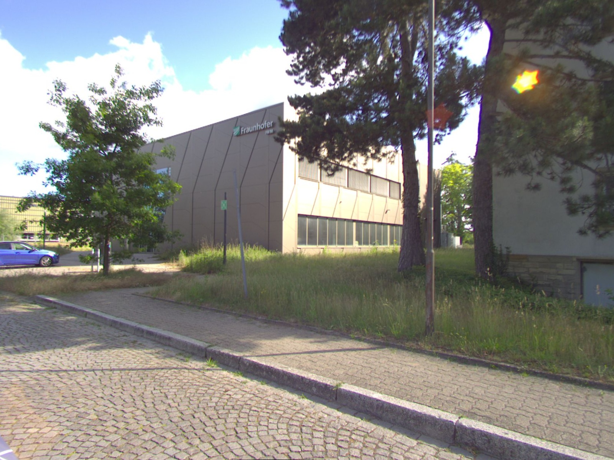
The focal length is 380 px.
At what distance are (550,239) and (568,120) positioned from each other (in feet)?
30.7

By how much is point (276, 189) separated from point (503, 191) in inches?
502

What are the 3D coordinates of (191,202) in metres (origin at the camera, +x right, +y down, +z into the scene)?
(-9.21, -2.10, 29.74)

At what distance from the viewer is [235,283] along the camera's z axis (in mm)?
8543

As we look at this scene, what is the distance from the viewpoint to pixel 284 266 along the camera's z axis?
1806 cm

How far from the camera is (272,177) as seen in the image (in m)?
24.7

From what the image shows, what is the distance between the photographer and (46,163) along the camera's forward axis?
39.9 ft

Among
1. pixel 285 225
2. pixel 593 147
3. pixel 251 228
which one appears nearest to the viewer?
pixel 593 147

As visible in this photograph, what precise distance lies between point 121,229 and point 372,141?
385 inches

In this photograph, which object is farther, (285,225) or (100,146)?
(285,225)

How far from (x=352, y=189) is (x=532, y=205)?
16.1 metres

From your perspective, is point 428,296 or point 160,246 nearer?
point 428,296

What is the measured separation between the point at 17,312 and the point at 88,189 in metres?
4.55

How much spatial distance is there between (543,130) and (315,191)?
780 inches

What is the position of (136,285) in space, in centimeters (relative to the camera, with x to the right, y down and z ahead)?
(-520, 162, 1125)

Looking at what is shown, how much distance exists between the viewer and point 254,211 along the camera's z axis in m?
25.5

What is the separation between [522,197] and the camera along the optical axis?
53.8 ft

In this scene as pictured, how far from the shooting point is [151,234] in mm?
13666

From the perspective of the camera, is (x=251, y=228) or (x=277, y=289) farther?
(x=251, y=228)

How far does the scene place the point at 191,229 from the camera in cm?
2958

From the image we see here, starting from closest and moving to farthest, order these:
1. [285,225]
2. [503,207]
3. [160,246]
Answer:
[160,246], [503,207], [285,225]

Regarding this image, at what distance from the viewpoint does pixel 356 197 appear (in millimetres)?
31508

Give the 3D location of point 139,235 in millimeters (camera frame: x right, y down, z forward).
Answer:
(-6409, 208, 14193)
